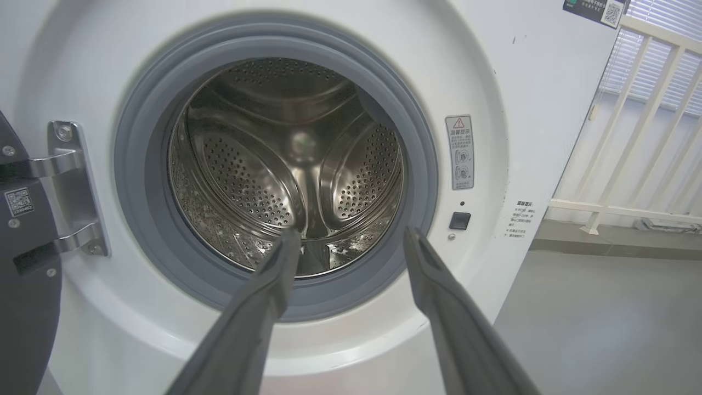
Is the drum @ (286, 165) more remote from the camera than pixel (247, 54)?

Yes.

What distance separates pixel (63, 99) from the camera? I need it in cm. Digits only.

21.3

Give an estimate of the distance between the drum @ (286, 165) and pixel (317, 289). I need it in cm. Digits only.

33.9

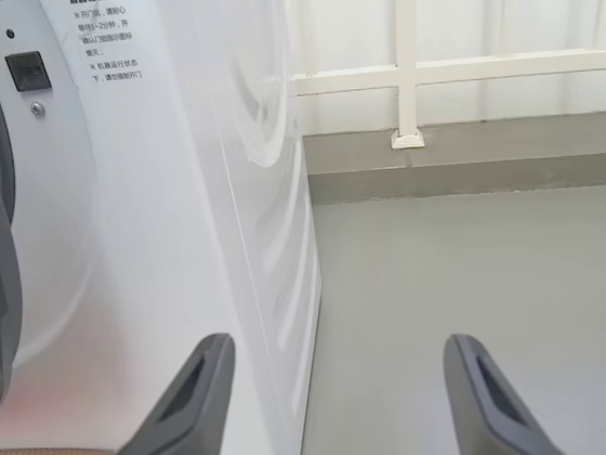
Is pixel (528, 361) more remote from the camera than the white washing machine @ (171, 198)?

Yes.

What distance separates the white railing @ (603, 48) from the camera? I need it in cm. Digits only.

112.9

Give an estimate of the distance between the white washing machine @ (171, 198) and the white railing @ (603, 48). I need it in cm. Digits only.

110.6

